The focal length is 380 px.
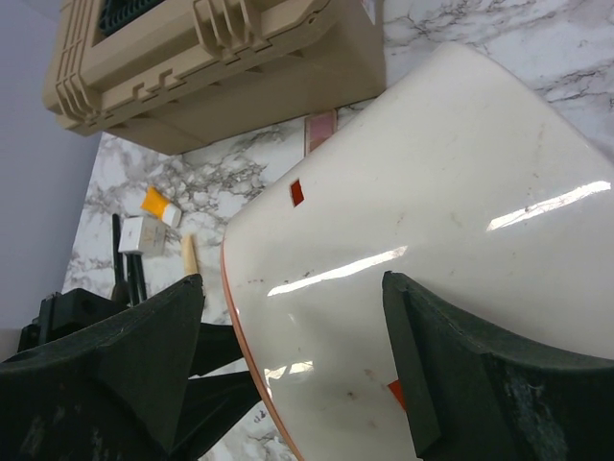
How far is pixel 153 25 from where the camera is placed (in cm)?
37.2

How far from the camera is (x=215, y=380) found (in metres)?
0.198

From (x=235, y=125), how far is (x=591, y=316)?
51.0 centimetres

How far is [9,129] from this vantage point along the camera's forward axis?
2.461ft

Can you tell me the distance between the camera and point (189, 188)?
0.634 meters

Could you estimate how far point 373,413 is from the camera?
0.153m

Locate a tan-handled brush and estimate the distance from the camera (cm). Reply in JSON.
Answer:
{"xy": [189, 254], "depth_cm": 58.3}

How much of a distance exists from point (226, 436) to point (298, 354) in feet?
1.315

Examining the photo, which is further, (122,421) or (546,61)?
(546,61)

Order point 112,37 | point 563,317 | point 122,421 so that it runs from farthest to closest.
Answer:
point 112,37, point 563,317, point 122,421

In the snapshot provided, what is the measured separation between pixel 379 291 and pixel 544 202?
6.8cm

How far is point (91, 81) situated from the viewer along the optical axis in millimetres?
442

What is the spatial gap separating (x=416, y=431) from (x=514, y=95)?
0.126 metres

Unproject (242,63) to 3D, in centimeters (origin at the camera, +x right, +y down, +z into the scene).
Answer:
(-6.7, -16.6, 36.8)

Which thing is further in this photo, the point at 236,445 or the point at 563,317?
the point at 236,445

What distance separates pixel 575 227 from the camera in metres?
0.124

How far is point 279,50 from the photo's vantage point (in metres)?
0.346

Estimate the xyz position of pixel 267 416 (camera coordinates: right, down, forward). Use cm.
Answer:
(-5.3, 22.7, 46.4)
